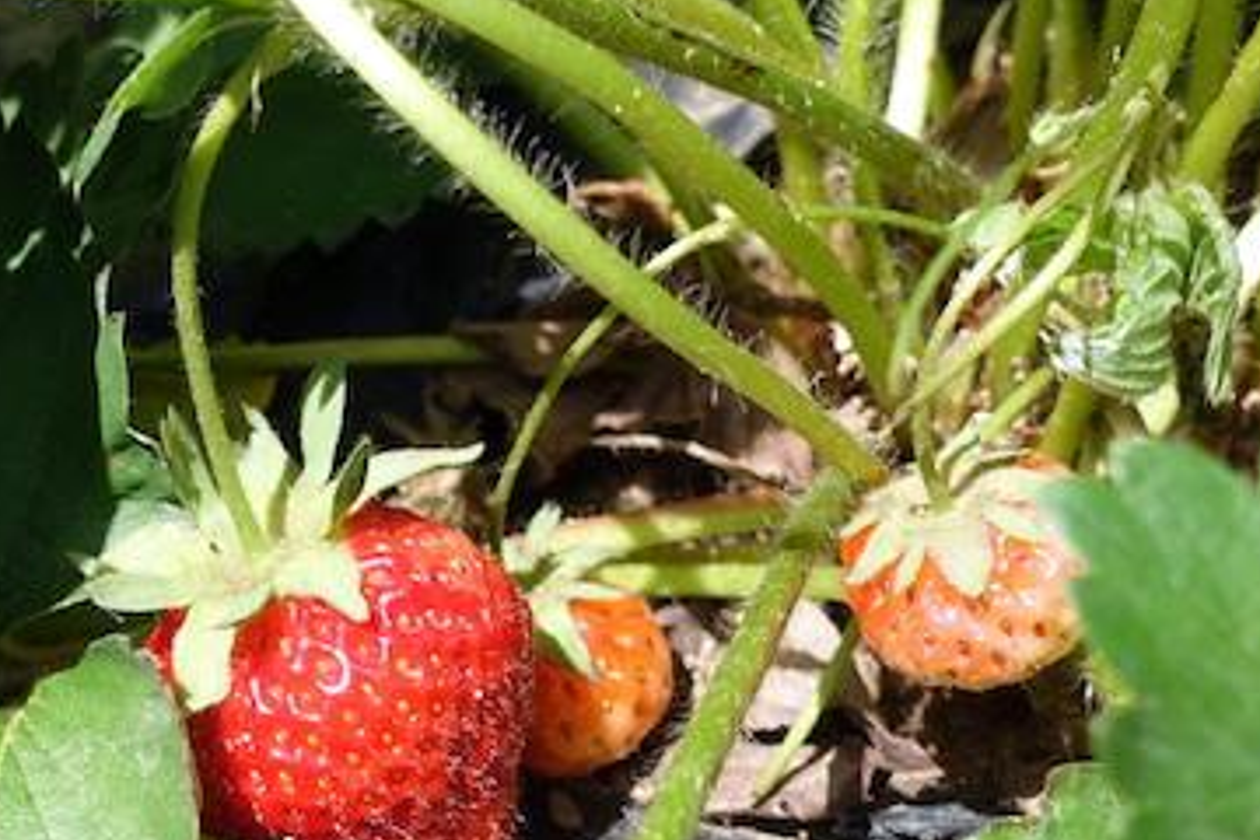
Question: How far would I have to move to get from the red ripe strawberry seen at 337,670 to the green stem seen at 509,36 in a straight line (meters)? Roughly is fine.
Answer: Straight line: 0.04 meters.

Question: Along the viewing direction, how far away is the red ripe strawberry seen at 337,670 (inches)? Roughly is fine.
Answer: I'd estimate 8 inches.

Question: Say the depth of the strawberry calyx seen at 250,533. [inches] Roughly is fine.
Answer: Roughly 8 inches.

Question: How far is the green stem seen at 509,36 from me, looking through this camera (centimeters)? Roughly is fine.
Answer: That's 19 centimeters.

